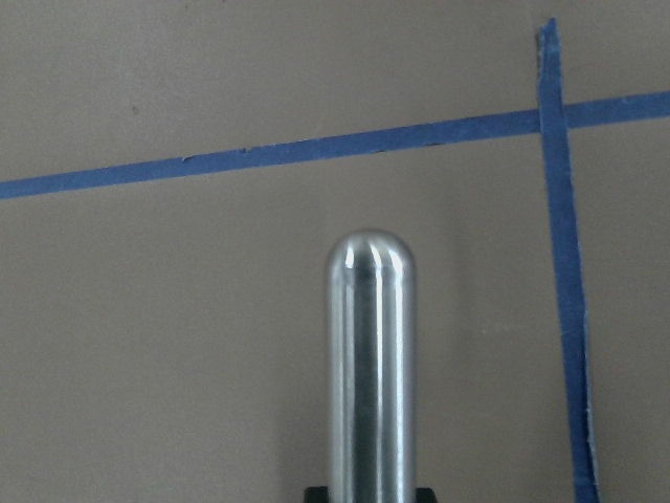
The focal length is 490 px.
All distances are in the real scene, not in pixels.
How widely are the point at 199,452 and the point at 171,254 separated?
9.3 cm

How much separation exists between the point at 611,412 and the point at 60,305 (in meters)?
0.257

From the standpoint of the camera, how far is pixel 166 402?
0.230m

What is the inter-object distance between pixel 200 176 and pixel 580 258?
0.170 metres

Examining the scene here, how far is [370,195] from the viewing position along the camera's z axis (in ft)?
0.689

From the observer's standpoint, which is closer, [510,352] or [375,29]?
[510,352]

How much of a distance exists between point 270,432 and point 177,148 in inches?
5.56

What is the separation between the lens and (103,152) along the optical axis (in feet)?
0.824

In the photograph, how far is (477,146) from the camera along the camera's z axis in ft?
0.653

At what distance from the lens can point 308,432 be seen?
209 millimetres

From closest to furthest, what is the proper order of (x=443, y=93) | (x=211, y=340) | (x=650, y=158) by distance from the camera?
(x=650, y=158), (x=443, y=93), (x=211, y=340)

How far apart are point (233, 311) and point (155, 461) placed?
8.1 centimetres

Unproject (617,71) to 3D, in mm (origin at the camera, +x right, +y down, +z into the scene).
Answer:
(108, -70, 186)

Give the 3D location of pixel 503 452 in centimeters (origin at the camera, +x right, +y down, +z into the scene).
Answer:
(6.4, 7.6, 18.7)

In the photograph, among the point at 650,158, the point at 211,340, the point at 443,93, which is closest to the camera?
the point at 650,158

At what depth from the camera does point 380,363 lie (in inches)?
6.66

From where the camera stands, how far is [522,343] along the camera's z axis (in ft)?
0.618

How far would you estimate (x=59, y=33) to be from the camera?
26.6 centimetres

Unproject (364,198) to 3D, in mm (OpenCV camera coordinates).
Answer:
(13, -24, 210)

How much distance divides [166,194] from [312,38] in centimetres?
10.1

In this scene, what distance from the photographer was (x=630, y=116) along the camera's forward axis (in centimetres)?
18.4

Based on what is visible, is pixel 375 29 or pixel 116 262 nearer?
pixel 375 29
